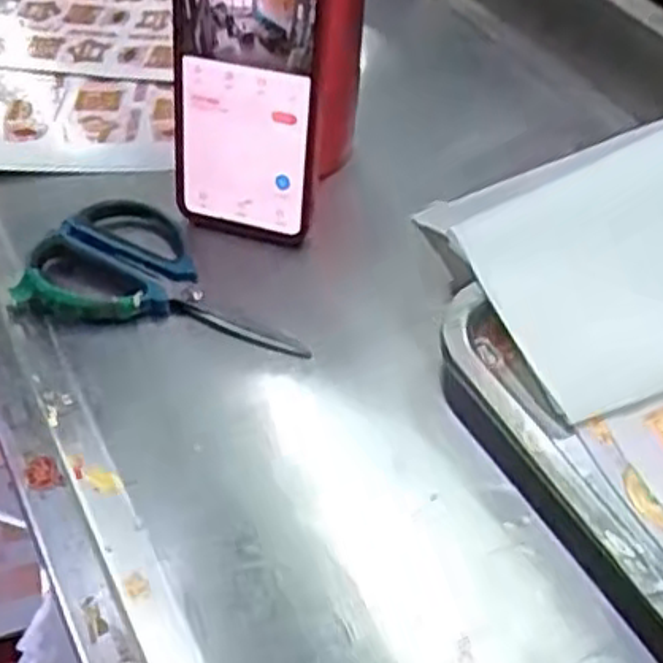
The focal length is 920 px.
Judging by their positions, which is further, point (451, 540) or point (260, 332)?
point (260, 332)

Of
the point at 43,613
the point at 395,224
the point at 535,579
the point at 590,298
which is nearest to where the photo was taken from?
the point at 535,579

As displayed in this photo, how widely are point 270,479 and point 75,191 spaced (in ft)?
0.876

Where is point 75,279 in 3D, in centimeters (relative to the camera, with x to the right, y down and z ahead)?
(-14.0, -2.8, 49.6)

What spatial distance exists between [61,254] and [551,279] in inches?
10.46

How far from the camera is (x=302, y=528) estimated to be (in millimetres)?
395

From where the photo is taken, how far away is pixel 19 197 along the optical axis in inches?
22.41

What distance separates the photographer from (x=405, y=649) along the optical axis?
357mm

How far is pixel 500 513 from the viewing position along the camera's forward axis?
406 millimetres

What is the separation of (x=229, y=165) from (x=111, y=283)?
0.092m

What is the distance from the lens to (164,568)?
0.383 meters

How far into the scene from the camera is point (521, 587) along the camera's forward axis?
37.9cm

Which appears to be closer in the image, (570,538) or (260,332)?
(570,538)

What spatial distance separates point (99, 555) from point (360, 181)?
0.970ft

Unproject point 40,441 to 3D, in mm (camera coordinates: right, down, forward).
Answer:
(-138, 52, 427)

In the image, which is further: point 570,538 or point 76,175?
point 76,175

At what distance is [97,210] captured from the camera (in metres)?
0.525

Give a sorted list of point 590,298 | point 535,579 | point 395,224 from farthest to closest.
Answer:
1. point 395,224
2. point 590,298
3. point 535,579

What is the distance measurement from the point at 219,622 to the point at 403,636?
75 mm

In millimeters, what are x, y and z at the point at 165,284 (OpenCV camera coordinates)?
(-89, -25, 493)

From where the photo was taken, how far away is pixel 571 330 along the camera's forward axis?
0.456 metres

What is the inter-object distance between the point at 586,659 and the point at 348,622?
9.4 centimetres

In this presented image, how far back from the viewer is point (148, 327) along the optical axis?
0.479 metres
